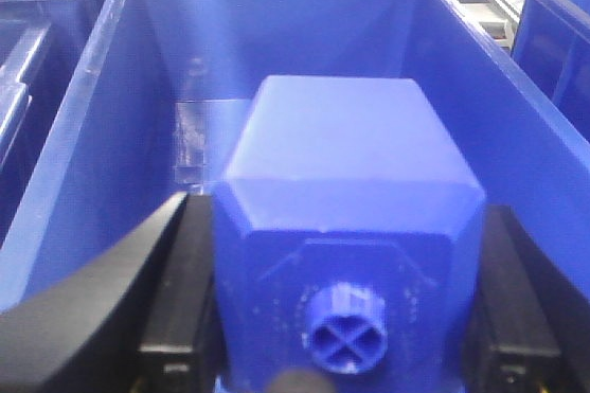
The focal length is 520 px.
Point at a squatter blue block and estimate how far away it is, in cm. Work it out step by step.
Location: (352, 199)
Opposite edges: (215, 231), (478, 240)
Span in pixels = sqrt((478 - 215)**2 + (240 - 231)**2) = 263 px
Actual span ~ 4.0 cm
Depth = focal length * actual span / span in pixels = 520 * 4.0 / 263 = 7.9 cm
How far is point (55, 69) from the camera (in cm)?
46.1
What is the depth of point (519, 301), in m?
0.083
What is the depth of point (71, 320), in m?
0.068
